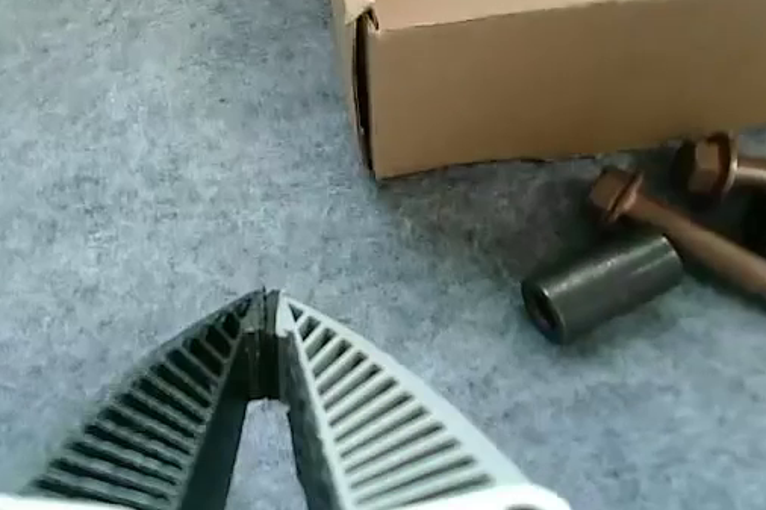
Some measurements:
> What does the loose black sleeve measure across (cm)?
1.7 centimetres
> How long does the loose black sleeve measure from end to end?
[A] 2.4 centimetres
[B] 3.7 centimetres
[B] 3.7 centimetres
